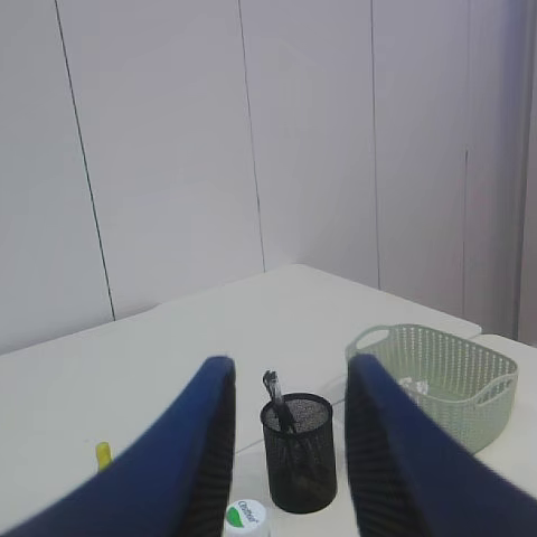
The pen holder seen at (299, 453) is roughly 7.7 cm across.
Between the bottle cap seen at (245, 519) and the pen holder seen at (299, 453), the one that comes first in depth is the bottle cap.
